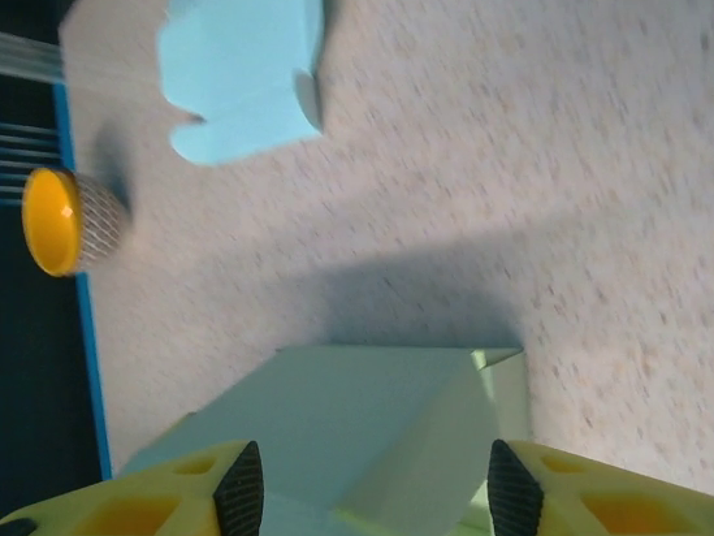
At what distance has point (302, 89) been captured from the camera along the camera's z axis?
33.6 cm

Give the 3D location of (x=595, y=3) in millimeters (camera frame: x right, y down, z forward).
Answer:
(107, -119, 226)

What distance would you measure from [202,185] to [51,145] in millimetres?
441

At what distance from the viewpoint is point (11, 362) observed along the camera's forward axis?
26.61 inches

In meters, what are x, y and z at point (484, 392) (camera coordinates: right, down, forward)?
(0.056, 0.054, 0.220)

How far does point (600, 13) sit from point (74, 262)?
0.515m

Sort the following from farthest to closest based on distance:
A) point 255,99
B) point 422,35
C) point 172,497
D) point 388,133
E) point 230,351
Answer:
point 230,351, point 255,99, point 388,133, point 422,35, point 172,497

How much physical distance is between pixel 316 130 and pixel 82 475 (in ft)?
2.074

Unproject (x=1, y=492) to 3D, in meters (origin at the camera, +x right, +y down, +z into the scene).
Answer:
(-0.449, 0.284, 0.643)

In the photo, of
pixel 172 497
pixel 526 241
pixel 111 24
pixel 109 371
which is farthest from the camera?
pixel 109 371

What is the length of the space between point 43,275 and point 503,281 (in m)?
0.693

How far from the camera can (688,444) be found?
20.5 centimetres

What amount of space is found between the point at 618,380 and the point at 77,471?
73.3cm

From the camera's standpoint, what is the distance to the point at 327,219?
0.354 m

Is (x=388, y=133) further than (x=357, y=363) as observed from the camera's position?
Yes

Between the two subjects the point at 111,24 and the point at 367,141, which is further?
the point at 111,24

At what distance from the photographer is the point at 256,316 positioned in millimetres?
419

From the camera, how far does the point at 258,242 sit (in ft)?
1.355

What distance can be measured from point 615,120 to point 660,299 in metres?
0.081

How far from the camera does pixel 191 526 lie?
0.205 ft

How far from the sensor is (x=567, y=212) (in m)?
0.238

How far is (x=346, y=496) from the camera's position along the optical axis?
15.6 centimetres
